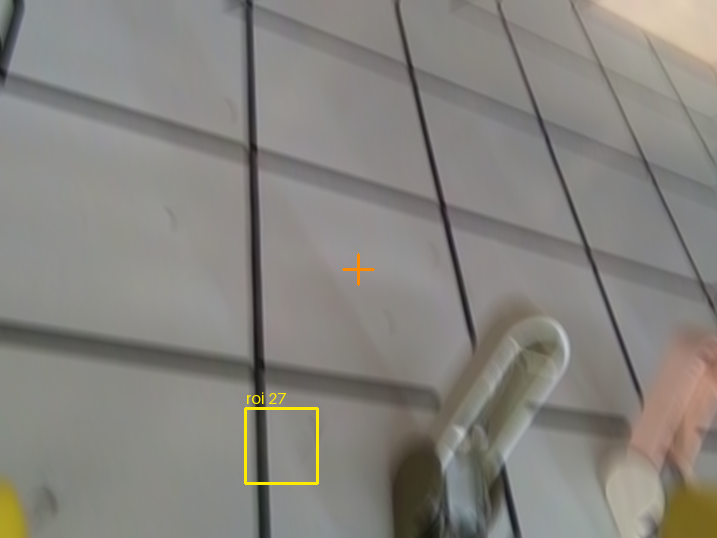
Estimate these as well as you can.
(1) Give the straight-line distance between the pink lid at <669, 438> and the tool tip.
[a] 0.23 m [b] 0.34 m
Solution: a
